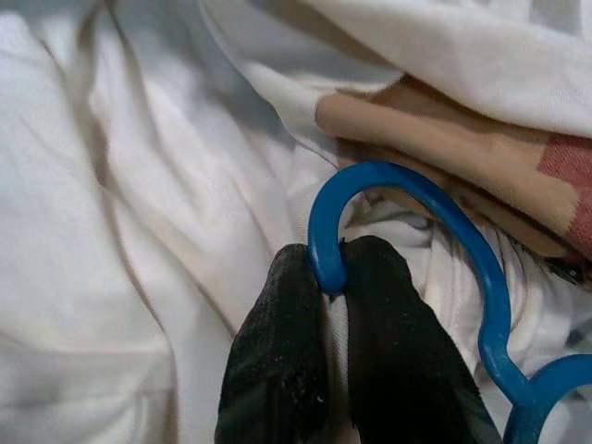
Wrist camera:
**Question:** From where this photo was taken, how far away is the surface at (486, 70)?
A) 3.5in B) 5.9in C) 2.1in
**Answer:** A

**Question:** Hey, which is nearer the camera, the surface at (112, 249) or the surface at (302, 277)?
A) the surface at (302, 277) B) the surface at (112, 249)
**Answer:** A

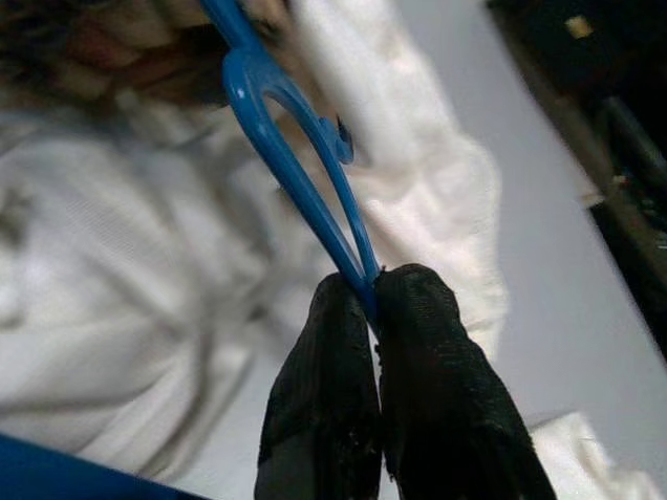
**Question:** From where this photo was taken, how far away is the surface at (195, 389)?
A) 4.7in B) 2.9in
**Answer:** A

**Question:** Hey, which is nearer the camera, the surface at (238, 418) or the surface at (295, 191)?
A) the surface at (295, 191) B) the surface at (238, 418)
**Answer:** A

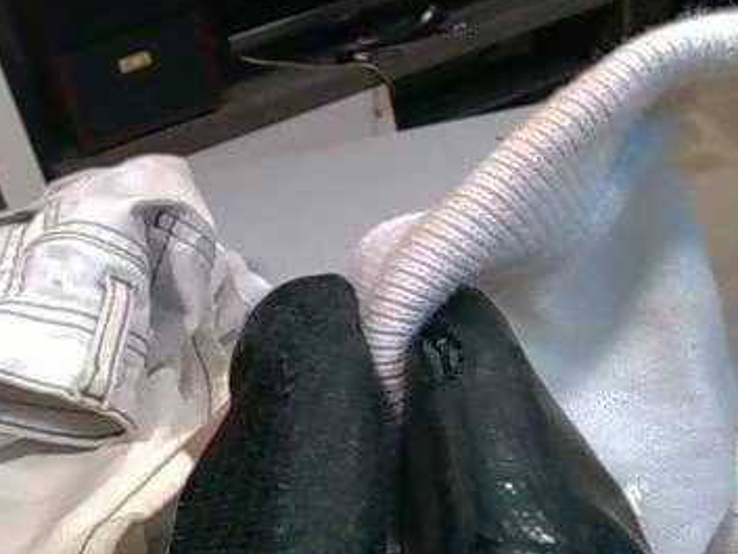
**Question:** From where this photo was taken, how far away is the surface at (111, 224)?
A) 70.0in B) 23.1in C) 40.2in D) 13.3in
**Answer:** D

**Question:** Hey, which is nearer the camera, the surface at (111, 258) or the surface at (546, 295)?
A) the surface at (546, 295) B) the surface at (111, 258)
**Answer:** A

